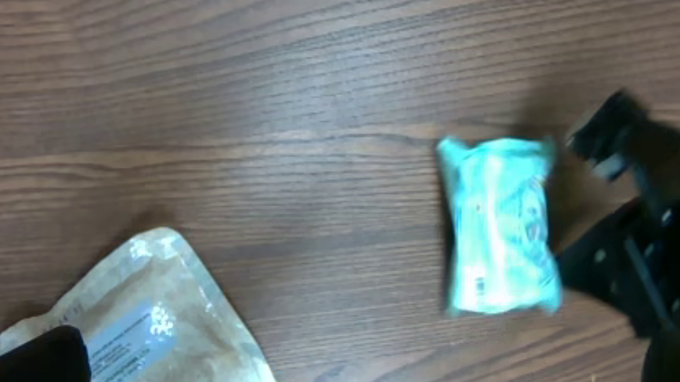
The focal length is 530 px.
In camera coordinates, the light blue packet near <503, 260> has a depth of 0.360m.
